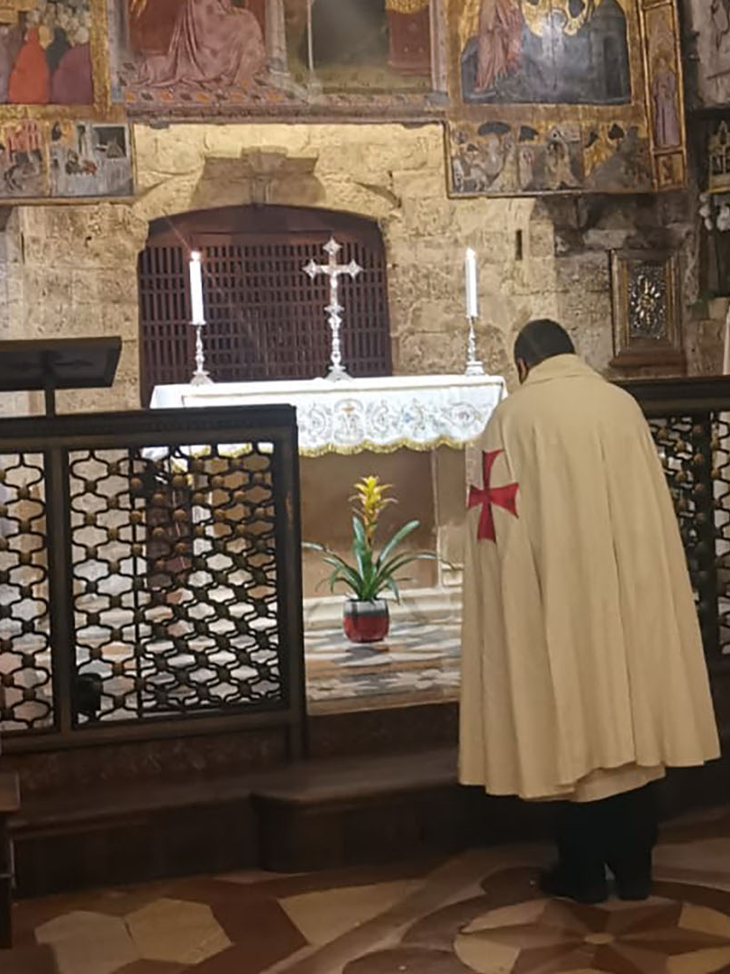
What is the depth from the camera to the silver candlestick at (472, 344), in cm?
857.8
